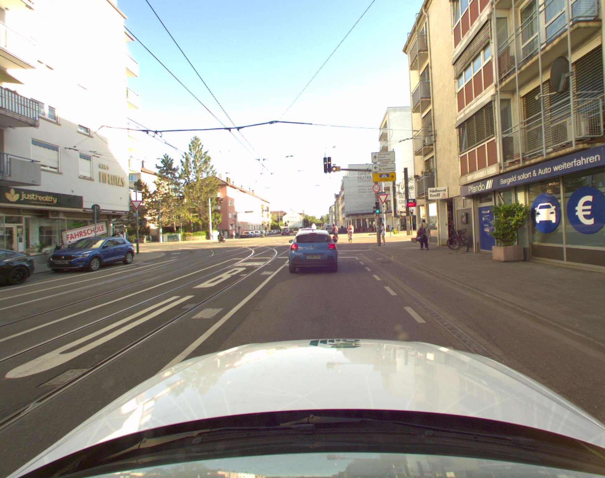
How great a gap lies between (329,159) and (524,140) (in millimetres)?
13548

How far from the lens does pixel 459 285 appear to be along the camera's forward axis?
277 inches

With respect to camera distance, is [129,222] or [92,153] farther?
[129,222]

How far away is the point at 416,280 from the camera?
8332 millimetres

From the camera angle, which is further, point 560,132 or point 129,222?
point 129,222

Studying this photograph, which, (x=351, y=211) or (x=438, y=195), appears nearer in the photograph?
(x=438, y=195)

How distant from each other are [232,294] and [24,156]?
16074mm

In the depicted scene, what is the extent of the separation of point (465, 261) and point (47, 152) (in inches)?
851

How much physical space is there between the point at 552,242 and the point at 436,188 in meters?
7.78

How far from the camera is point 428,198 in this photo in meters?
15.8

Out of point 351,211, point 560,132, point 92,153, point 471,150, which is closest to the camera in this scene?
point 560,132

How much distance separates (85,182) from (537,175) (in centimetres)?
2372

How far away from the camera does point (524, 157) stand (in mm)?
9195

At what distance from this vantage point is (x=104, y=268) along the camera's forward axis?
16.2 m

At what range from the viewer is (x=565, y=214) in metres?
7.69

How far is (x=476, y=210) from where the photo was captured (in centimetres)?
1253

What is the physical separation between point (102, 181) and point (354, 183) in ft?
186

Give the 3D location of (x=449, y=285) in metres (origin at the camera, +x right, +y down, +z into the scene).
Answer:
(3.66, 1.13, 7.36)

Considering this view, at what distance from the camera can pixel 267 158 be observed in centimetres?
1738

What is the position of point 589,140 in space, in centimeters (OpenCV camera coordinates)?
(701, -237, 672)

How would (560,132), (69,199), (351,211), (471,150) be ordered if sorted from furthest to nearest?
(351,211) → (69,199) → (471,150) → (560,132)

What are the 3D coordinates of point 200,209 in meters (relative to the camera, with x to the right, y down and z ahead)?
(-19.51, -5.72, 61.52)

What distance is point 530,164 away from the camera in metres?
8.16
